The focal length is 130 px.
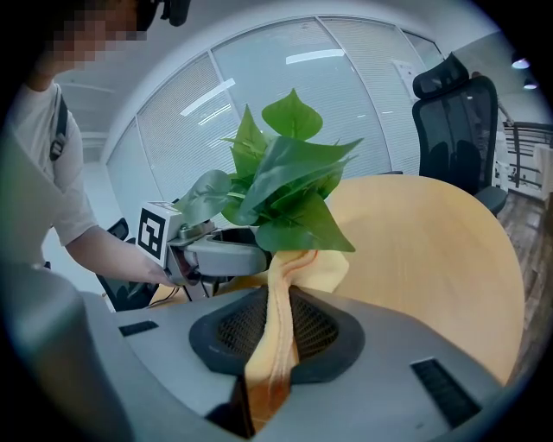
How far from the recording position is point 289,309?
9.2 centimetres

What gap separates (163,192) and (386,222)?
1.723 m

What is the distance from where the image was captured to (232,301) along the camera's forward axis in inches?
2.99

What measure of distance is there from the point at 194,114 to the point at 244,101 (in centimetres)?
46.7

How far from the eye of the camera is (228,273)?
4.54 inches

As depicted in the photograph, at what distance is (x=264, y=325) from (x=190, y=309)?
63mm

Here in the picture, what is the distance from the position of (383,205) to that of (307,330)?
13.44 inches

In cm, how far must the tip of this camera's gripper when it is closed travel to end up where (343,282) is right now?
10.6

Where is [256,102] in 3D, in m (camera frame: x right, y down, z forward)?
(-0.173, -0.934, 0.811)

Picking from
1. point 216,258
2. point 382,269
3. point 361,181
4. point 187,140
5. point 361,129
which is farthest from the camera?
point 187,140

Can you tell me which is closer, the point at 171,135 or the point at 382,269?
the point at 382,269

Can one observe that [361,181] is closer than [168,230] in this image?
No

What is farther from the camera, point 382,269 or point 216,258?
point 382,269

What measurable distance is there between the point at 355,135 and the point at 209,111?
48.47 inches

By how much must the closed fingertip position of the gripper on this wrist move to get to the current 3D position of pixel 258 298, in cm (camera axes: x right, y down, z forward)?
(-0.8, 0.5, -1.7)

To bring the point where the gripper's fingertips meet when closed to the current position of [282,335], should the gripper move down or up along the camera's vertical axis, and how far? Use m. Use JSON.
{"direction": "down", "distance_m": 0.035}

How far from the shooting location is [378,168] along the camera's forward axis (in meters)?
0.927

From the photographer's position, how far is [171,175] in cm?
105.4

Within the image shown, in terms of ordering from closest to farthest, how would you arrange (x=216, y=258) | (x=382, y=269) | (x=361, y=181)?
(x=216, y=258) → (x=382, y=269) → (x=361, y=181)

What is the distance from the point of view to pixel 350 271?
0.532 feet

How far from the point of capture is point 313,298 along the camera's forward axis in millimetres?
81

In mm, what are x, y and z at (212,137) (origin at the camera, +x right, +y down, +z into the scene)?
(-549, -702, 924)

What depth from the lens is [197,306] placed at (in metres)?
0.061

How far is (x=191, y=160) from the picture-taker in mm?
996

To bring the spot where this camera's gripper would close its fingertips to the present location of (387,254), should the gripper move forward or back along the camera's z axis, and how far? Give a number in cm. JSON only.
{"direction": "forward", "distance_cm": 4.9}

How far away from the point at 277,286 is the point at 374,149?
51.26 inches

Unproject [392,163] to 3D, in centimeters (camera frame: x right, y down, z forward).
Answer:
(102.4, -51.5, 89.3)
